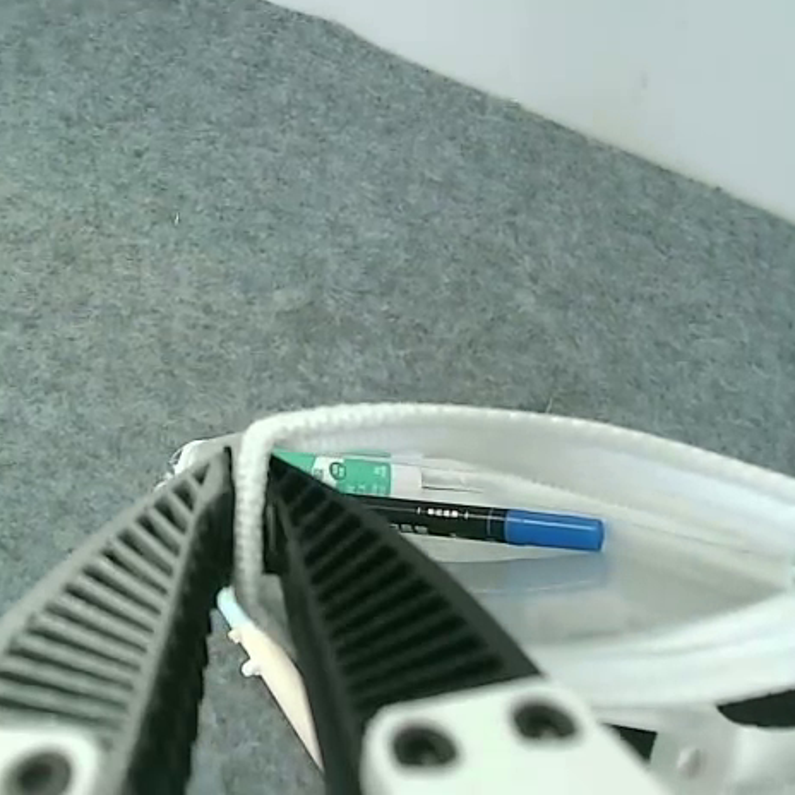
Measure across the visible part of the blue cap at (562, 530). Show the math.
True size ≈ 2.1 cm
Edge pixels: (504, 525), (603, 535)
Size in the image = sqrt((603 - 504)^2 + (535 - 525)^2) = 100 px
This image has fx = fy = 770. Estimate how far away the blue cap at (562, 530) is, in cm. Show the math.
Depth = focal length * true size / size in the image = 770 * 2.1 / 100 = 16.2 cm
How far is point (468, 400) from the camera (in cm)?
36.5
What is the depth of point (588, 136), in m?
0.455
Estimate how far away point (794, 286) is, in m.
0.430
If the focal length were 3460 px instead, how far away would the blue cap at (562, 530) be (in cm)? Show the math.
Depth = focal length * true size / size in the image = 3460 * 2.1 / 100 = 72.7 cm
